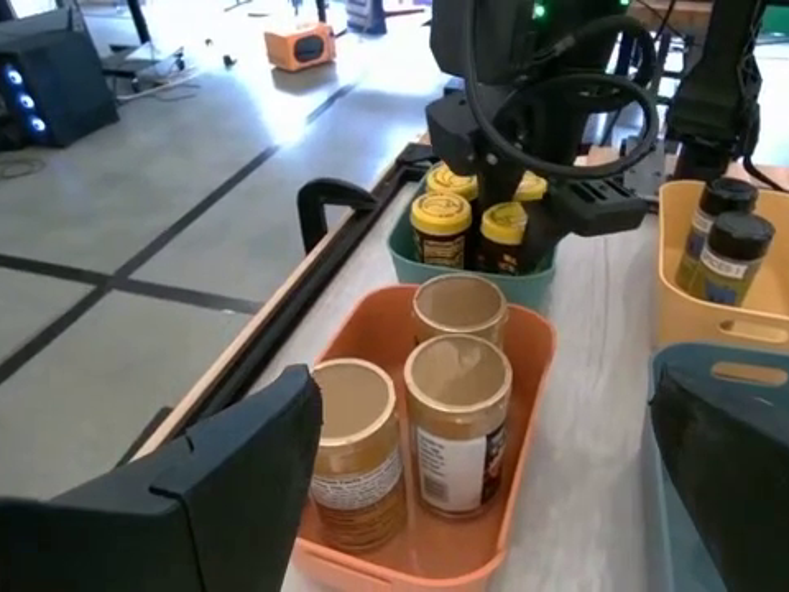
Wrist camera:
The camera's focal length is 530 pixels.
Question: From the camera's view, to reach the yellow plastic lid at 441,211, which way must the yellow bin at 784,321 travel horizontally?
Answer: left

Question: In the image, should the yellow bin at 784,321 move up or down to reach the yellow plastic lid?
Answer: up

